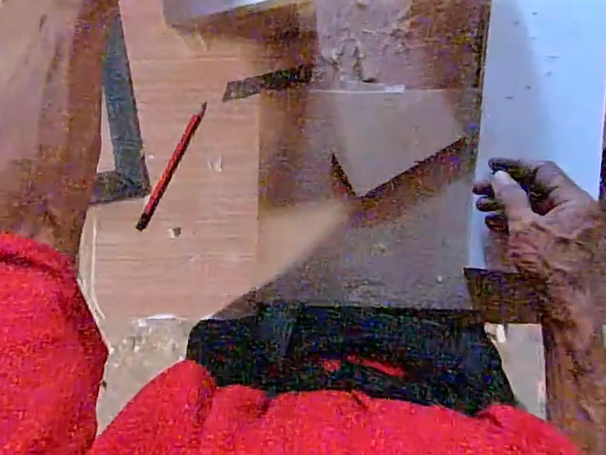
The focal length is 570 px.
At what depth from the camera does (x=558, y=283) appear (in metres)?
0.428

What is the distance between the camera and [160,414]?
1.064 feet

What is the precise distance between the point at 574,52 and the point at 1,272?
0.494 meters

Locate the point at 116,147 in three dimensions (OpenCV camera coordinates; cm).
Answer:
(-18.4, -7.9, 55.2)

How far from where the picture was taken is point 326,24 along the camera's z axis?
22.07 inches

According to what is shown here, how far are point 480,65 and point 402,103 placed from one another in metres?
0.079

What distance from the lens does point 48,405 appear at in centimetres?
28.8

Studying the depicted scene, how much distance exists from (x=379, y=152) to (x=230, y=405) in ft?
0.958

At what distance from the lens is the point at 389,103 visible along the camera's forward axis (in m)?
0.549

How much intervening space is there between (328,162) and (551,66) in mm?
219

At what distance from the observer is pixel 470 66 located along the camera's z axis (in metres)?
0.538

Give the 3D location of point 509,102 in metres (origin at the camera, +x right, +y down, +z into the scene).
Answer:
(0.190, -0.115, 0.530)

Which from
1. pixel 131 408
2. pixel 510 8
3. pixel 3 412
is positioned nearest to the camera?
pixel 3 412

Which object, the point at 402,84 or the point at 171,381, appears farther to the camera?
the point at 402,84

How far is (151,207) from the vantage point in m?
0.558

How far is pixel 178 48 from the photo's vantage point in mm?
547

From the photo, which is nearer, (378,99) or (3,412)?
(3,412)

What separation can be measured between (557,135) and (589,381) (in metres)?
0.221

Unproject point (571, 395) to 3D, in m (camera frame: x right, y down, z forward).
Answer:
(0.192, 0.120, 0.417)

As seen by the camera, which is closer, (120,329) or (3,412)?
(3,412)

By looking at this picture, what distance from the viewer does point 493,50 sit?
0.529m

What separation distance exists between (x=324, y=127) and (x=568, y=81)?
0.733 feet

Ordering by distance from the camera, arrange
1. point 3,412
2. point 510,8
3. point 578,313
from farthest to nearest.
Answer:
point 510,8
point 578,313
point 3,412
